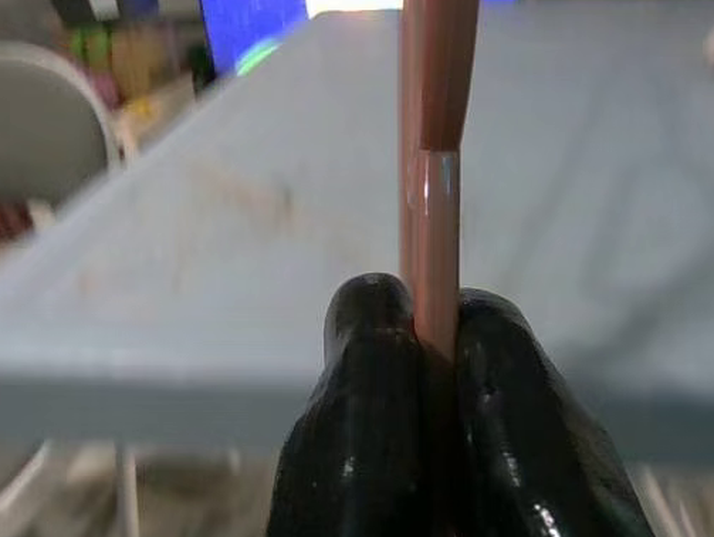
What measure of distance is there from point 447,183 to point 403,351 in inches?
0.96

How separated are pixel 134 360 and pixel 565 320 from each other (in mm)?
145

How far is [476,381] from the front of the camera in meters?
0.068

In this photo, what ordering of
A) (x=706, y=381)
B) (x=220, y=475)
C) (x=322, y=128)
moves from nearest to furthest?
1. (x=706, y=381)
2. (x=322, y=128)
3. (x=220, y=475)

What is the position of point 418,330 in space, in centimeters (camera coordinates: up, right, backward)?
(-0.9, 0.9, -8.0)

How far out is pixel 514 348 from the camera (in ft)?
0.231

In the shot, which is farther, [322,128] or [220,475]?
[220,475]

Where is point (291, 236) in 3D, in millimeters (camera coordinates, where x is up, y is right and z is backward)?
(14, -29, -256)

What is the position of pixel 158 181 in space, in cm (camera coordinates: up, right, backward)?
(4.8, -10.8, -32.1)

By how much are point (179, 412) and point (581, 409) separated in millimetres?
161

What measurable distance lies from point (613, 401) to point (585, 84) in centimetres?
31.6

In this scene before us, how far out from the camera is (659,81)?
40.2 cm

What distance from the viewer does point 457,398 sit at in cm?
7.1

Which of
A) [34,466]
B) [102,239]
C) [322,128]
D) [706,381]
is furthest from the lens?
[34,466]

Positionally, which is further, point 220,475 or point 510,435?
point 220,475

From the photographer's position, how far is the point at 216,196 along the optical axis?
298mm

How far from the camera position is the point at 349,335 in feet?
0.251

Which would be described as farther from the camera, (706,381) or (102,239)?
(102,239)

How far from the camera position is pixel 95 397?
0.199m

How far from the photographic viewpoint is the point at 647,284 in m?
0.202

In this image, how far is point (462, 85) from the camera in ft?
0.250

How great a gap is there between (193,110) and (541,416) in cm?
42.2

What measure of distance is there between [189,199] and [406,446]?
26.0cm
